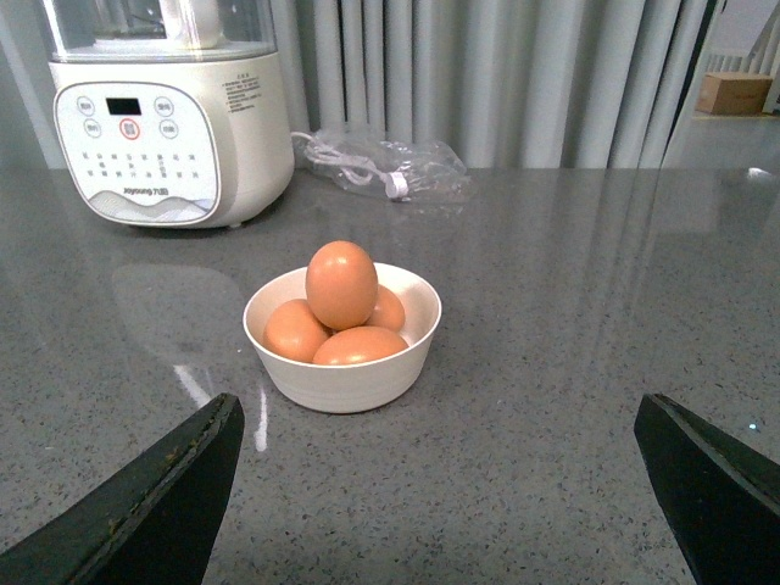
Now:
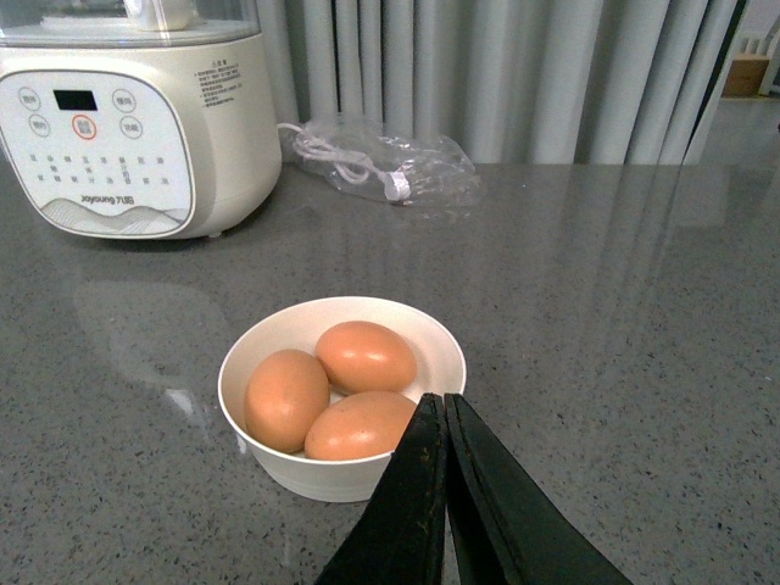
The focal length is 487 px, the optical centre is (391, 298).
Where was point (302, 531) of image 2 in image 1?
[309, 433]
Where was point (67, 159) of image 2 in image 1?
[114, 156]
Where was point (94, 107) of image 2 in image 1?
[139, 112]
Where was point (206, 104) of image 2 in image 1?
[231, 110]
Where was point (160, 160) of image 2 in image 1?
[191, 156]
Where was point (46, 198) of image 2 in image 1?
[94, 190]
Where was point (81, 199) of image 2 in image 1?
[123, 191]
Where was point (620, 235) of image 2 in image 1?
[595, 226]
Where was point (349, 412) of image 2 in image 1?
[346, 338]
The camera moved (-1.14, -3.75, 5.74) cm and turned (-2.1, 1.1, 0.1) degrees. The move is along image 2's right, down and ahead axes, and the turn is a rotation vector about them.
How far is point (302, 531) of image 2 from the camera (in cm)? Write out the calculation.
In image 1: (309, 433)
Lens distortion: small
Corrected for the turn = (309, 433) rotated by (2.1, -1.1, -0.1) degrees = (300, 415)
Shift in y = 415 − 531 = -116 px
Pixels from centre = 415 − 298 = 117 px
Depth = (focal length × move down − pixels from centre × move ahead) ÷ shift = (487 × (-3.75) − 117 × 5.74) ÷ (-116) = (-1826.25 − 671.58) ÷ (-116) = -2497.83 ÷ (-116) = 21.5 cm
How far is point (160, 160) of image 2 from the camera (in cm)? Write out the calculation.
In image 1: (191, 156)
Lens distortion: small
Corrected for the turn = (191, 156) rotated by (2.1, -1.1, -0.1) degrees = (177, 136)
Shift in y = 136 − 160 = -24 px
Pixels from centre = 136 − 298 = -162 px
Depth = (focal length × move down − pixels from centre × move ahead) ÷ shift = (487 × (-3.75) − (-162) × 5.74) ÷ (-24) = (-1826.25 − (-929.88)) ÷ (-24) = -896.37 ÷ (-24) = 37.3 cm
